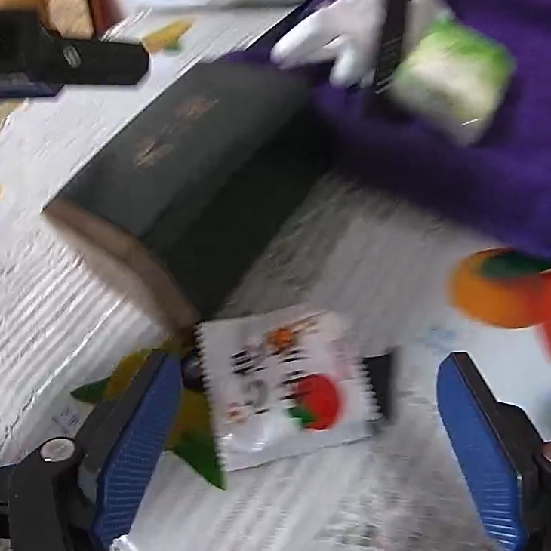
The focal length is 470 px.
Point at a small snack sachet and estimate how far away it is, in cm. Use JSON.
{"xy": [281, 390], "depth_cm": 17.6}
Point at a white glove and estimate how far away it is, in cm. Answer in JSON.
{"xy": [344, 26], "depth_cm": 26.7}
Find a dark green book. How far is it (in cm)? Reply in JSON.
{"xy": [201, 171], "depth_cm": 17.9}
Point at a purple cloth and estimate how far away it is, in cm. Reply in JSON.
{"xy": [512, 171], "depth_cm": 18.6}
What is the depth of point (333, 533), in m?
0.144
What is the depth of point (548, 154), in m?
0.230
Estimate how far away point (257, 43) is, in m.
0.295
